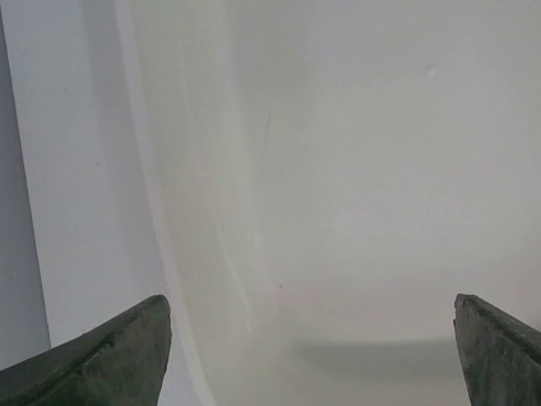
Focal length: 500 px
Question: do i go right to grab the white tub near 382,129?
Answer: Yes.

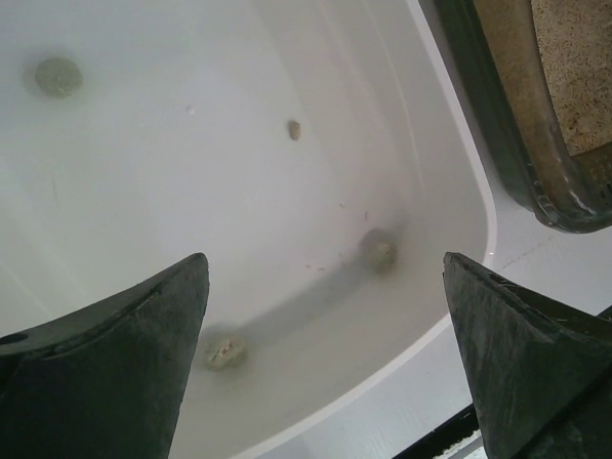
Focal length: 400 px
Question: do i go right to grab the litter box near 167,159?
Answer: No.

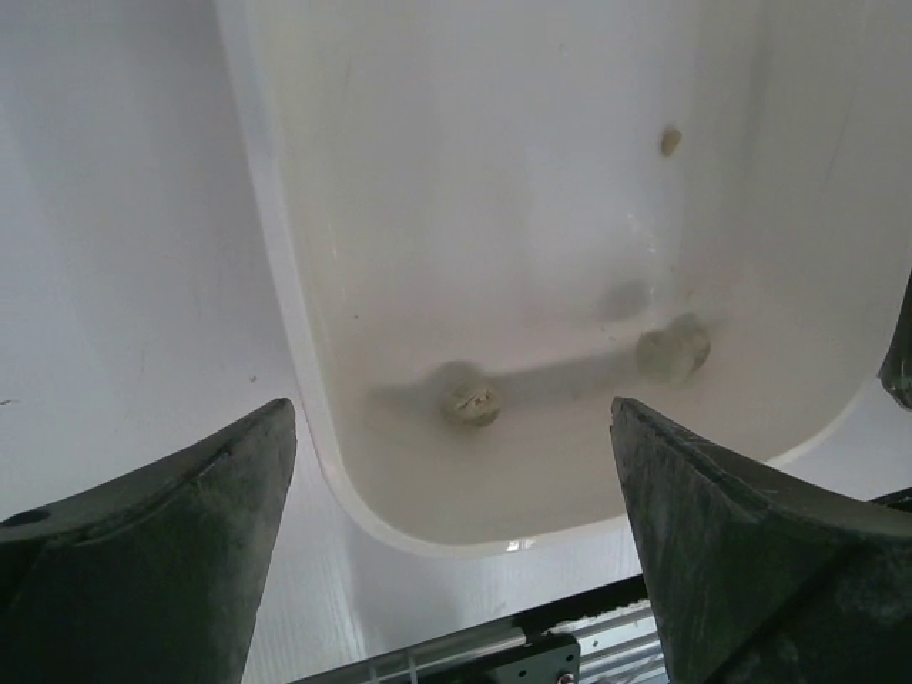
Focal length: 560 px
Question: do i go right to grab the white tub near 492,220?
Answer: Yes.

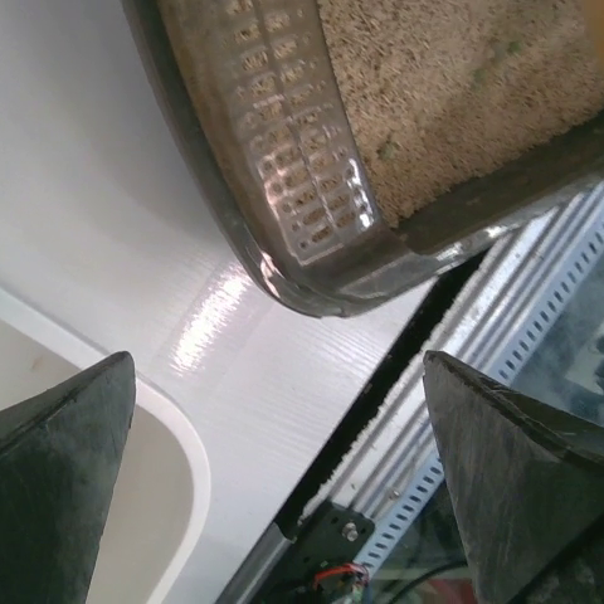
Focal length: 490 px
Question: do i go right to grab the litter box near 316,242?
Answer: Yes.

